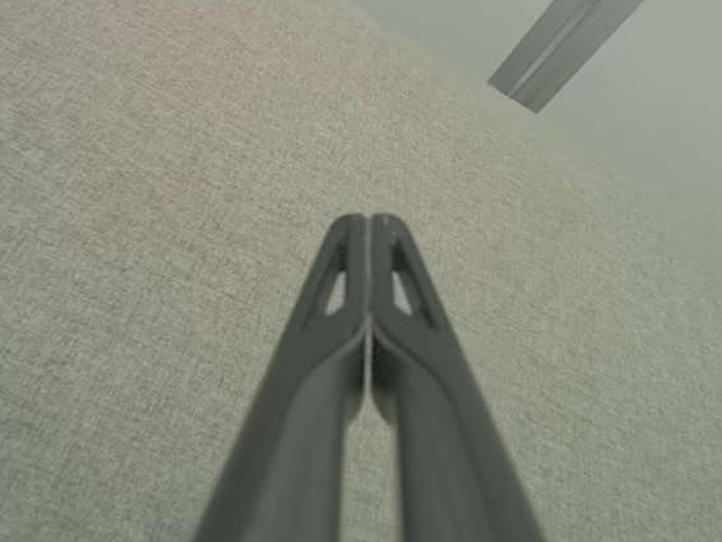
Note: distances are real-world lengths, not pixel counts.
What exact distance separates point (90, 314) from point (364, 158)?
154mm

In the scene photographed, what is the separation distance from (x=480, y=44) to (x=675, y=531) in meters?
0.61

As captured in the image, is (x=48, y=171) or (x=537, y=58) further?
(x=537, y=58)

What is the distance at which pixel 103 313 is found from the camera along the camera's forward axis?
195 mm

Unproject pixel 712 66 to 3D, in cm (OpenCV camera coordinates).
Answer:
(40.9, -23.8, 70.9)

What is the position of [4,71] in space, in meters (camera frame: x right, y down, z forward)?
(-0.135, -0.076, 0.227)

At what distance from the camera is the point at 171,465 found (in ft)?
0.60

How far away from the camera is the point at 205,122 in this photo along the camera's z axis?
261mm

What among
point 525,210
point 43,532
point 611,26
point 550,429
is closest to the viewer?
point 43,532

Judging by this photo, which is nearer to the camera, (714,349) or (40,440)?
(40,440)

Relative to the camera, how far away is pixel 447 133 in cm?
35.7

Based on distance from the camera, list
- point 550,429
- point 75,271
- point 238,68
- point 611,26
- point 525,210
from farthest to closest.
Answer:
point 611,26 > point 525,210 > point 238,68 > point 550,429 > point 75,271

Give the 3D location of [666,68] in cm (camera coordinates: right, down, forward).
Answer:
(36.0, -23.8, 72.0)

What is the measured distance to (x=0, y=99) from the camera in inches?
8.60

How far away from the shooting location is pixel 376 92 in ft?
1.14

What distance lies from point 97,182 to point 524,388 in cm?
18.5

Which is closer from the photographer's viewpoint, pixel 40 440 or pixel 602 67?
pixel 40 440

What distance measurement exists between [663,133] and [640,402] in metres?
0.59

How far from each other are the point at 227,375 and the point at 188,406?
0.02m

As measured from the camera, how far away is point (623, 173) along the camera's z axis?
0.47 m

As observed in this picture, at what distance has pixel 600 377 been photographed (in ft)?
0.96

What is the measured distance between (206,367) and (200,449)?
2.6 centimetres

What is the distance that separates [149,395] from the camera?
0.19 m
